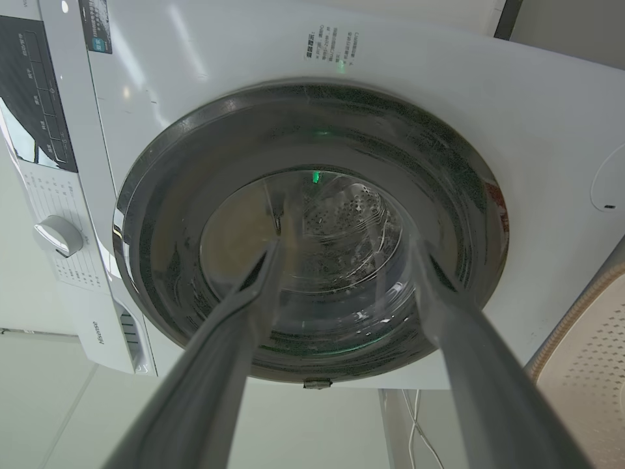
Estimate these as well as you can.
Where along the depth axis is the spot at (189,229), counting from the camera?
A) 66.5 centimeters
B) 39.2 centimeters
B

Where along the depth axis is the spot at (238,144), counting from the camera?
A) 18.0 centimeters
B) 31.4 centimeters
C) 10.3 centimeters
B

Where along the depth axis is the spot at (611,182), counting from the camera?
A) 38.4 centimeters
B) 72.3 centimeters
A

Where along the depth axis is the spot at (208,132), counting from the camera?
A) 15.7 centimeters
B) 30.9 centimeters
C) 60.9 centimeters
B

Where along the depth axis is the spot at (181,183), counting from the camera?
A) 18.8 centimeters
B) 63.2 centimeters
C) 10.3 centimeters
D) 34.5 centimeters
D

